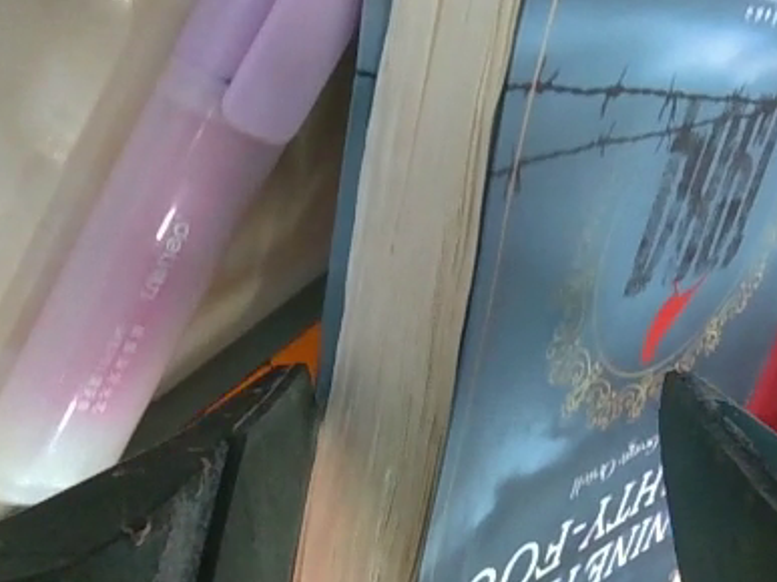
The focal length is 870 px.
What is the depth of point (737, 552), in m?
0.101
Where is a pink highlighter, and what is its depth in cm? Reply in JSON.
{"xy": [177, 261], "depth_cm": 14.1}
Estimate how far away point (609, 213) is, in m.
0.144
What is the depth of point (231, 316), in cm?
16.8
